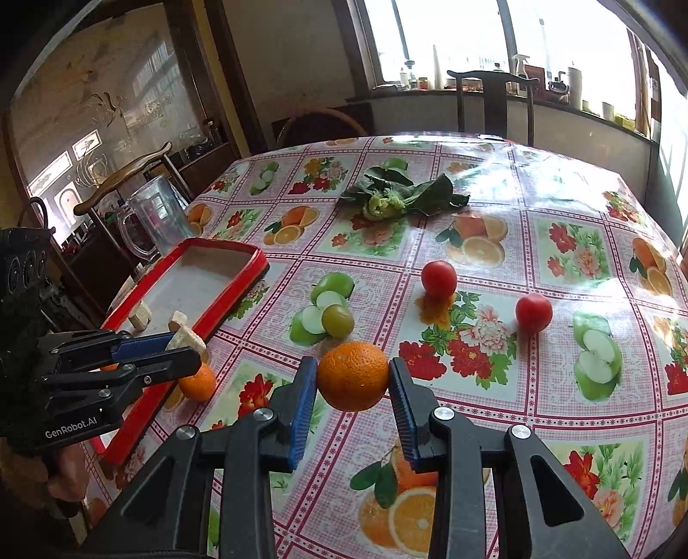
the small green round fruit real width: 1.0 inches
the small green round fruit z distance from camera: 8.1 inches
